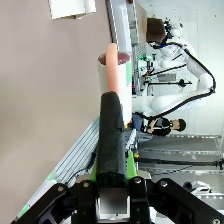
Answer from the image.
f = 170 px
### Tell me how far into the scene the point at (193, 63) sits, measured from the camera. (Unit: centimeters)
About 100.2 centimeters.

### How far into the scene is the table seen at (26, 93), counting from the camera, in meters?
About 0.307 meters from the camera.

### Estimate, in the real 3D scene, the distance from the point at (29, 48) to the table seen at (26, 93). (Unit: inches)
Roughly 3.7 inches in a straight line.

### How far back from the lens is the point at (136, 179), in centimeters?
Estimated at 10.3 centimeters.

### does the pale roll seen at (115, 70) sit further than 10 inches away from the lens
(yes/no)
No

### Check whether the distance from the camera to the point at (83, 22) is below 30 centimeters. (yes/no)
No

